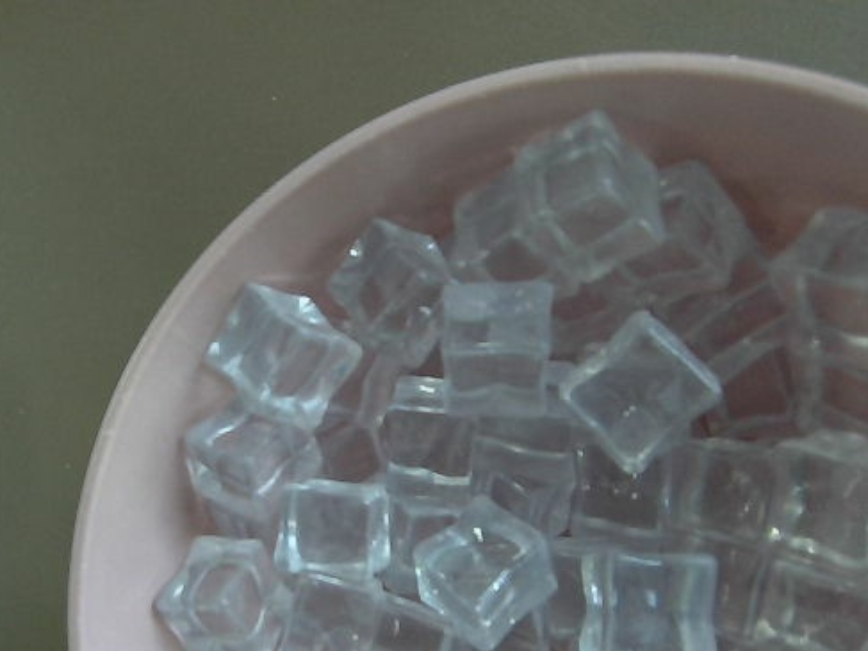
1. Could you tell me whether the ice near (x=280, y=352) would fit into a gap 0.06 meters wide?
yes
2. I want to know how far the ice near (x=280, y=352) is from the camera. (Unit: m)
about 0.19 meters
